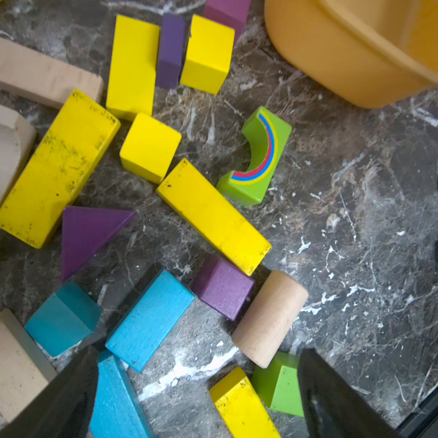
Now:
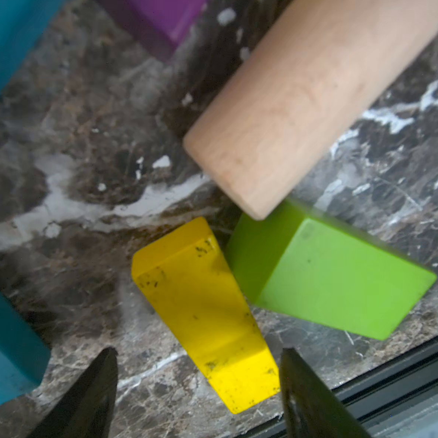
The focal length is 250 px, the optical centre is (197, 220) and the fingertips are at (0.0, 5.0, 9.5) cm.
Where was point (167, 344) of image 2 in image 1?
out of view
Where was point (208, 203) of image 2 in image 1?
[240, 359]
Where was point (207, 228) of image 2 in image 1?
[243, 372]
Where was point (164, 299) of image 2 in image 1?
[228, 413]
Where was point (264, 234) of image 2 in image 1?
[268, 374]
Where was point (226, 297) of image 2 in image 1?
[256, 408]
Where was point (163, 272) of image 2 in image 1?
[227, 397]
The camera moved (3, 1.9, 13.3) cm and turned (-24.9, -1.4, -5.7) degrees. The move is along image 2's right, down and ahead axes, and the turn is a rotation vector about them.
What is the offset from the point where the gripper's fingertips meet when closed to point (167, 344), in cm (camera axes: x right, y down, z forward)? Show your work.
Match in image 1: out of view, so can't triangulate
Estimated depth ≈ 11.4 cm
Right of the camera ≈ -1.4 cm
Down from the camera ≈ 5.3 cm
From the fingertips = (right, down, depth) - fingertips = (-1.4, 5.3, 11.4) - (0.0, 5.0, 9.5) = (-1.4, 0.3, 1.9) cm
Between the fingers? no
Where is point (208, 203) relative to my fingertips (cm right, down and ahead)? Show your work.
Match in image 1: (240, 359)
Lens distortion: small, but non-square pixels can throw off triangulation
Estimated depth ≈ 9.0 cm
Right of the camera = (x - centre x) · depth / focal length = (208 - 197) · 9.0 / 250 = 0.4 cm
Down from the camera = (y - centre y) · depth / focal length = (203 - 220) · 9.0 / 250 = -0.6 cm
From the fingertips = (right, down, depth) - fingertips = (0.4, -0.6, 9.0) - (0.0, 5.0, 9.5) = (0.4, -5.6, -0.5) cm
Between the fingers? no
